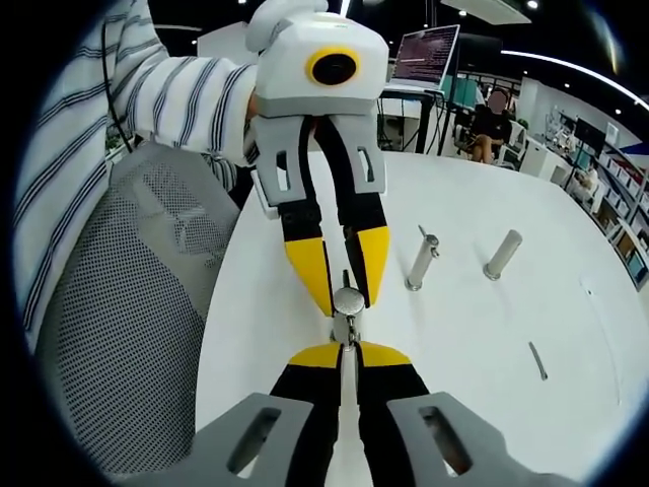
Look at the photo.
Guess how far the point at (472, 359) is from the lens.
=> Roughly 14.8 cm from the viewpoint.
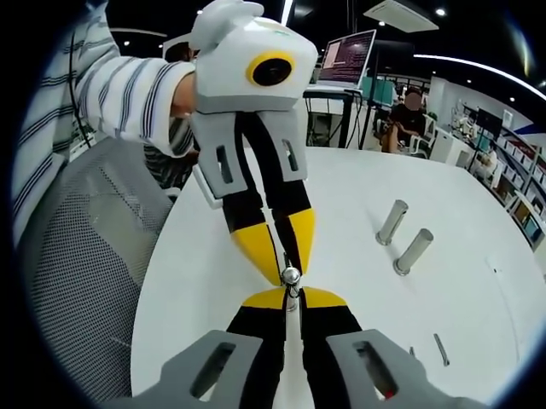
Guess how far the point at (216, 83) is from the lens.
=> Roughly 7.9 cm from the viewpoint.
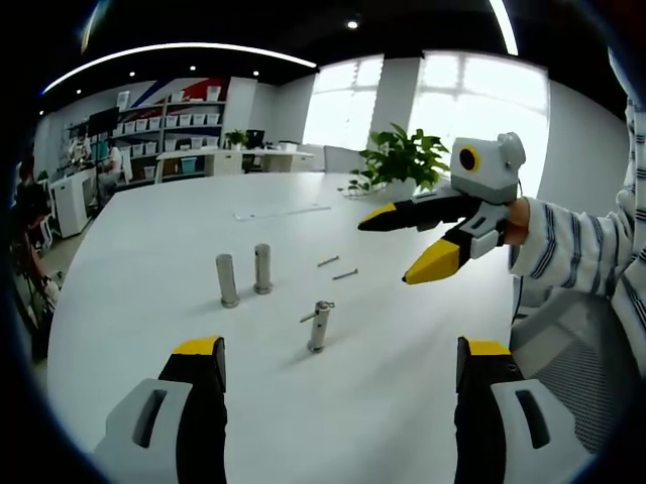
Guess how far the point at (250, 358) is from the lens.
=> Roughly 18.0 cm from the viewpoint.
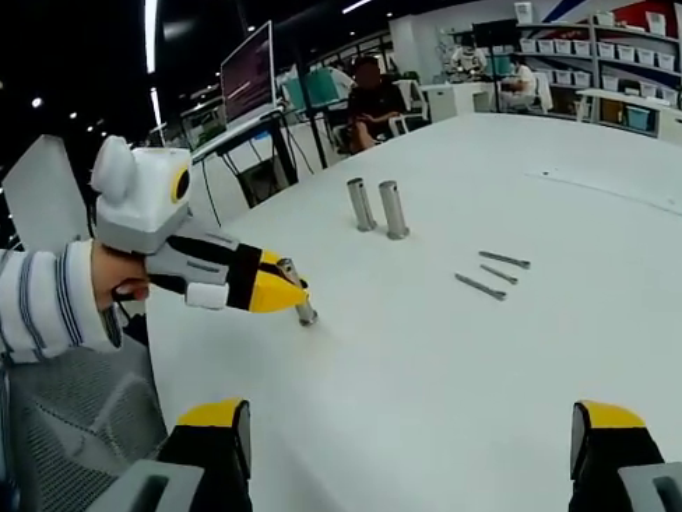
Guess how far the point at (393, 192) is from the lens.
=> Roughly 30.8 cm from the viewpoint.
